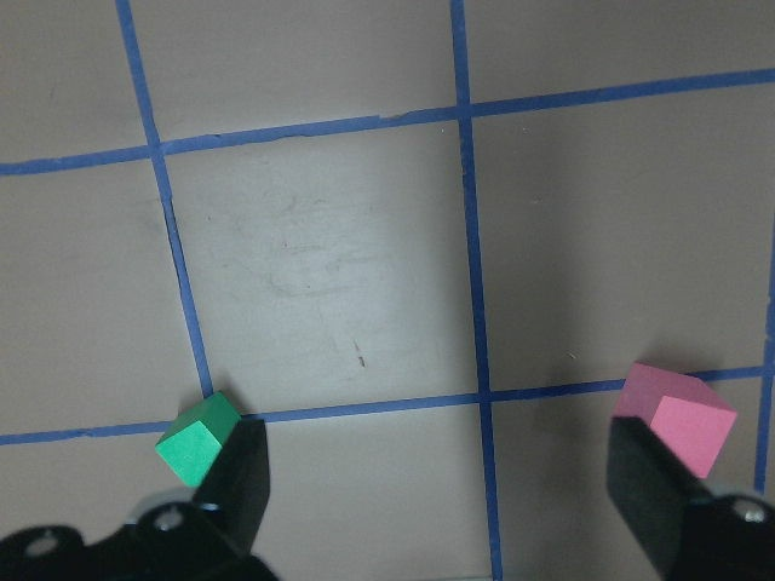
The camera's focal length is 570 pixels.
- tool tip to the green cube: 35.1 centimetres.
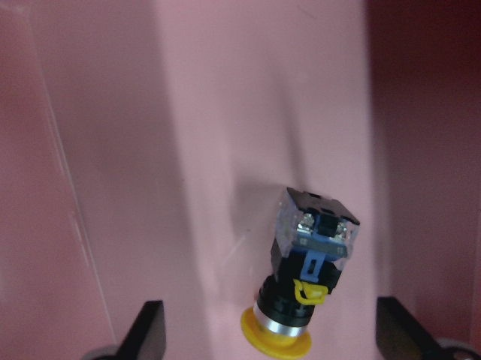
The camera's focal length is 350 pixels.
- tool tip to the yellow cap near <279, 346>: 1.9 centimetres.
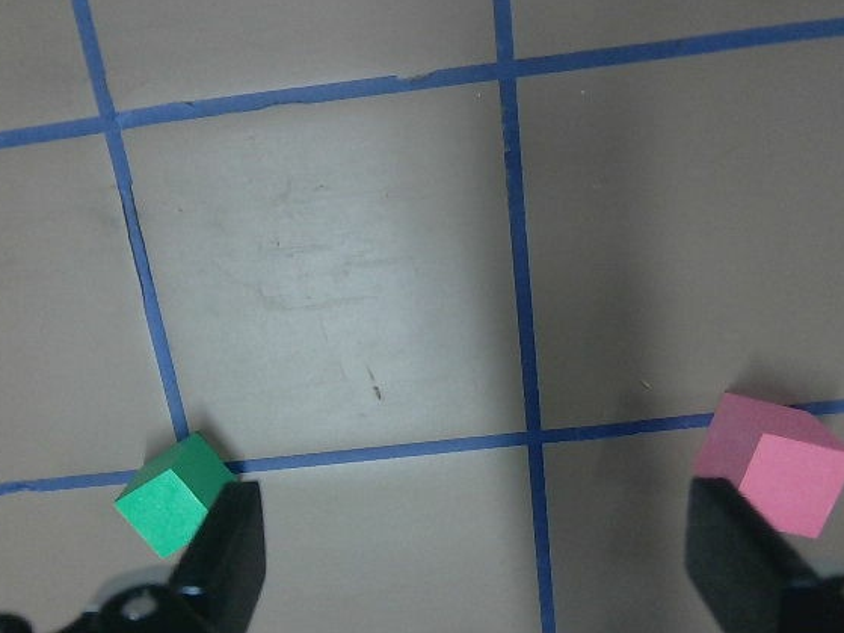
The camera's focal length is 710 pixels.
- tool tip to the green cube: 33.8 centimetres.
